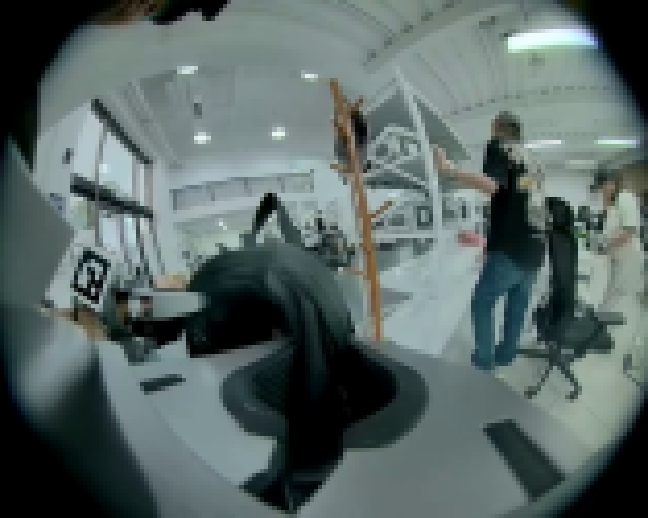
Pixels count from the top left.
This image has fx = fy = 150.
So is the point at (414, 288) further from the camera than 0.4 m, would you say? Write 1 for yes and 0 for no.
1
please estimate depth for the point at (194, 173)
4.16 m, roughly.
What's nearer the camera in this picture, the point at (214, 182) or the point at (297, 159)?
The point at (214, 182) is in front.
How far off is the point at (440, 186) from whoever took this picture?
About 1.27 m from the camera.
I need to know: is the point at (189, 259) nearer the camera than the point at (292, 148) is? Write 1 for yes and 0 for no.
1
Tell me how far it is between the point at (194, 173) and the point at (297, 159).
I get 4.11 m.
